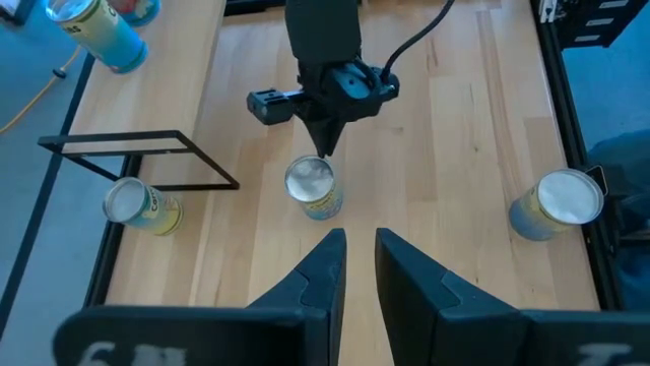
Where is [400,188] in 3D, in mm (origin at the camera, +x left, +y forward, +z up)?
(-113, 511, -4)

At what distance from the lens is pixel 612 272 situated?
0.41 meters

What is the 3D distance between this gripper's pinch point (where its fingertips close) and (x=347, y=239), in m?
0.39

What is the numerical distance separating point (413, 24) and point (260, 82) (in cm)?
31.1

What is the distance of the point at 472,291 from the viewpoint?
6.5 cm

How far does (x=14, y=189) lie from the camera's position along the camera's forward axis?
5.540 ft

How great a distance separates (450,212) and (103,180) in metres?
1.71

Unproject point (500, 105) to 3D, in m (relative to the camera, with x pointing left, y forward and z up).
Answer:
(-0.282, 0.534, 0.132)

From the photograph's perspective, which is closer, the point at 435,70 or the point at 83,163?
the point at 83,163

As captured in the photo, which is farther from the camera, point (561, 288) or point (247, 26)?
point (247, 26)

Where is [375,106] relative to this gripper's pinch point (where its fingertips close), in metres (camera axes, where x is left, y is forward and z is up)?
(-0.039, 0.232, 0.102)

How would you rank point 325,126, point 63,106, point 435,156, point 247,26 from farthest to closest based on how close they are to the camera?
point 63,106 > point 247,26 > point 435,156 > point 325,126

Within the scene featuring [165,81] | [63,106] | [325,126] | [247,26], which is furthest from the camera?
[63,106]

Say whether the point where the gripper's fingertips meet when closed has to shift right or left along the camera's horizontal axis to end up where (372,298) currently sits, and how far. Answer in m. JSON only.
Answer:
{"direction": "right", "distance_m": 0.052}

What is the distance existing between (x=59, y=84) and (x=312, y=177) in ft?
7.40

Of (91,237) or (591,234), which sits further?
(91,237)

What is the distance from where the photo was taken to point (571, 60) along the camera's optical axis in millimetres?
1271

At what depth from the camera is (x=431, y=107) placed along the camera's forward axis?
1.812 ft

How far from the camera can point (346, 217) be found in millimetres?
509

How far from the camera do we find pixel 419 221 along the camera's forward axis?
0.49 meters

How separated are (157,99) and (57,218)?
156.7 centimetres

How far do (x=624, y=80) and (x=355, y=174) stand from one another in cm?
134.2

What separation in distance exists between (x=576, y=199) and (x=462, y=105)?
23.4 cm

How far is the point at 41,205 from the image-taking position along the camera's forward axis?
1619mm

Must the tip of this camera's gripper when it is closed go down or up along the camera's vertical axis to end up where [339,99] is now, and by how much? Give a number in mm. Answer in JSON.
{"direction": "up", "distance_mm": 107}

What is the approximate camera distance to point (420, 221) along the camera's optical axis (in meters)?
0.49

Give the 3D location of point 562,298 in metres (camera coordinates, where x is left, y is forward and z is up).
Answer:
(-0.306, 0.425, -0.146)
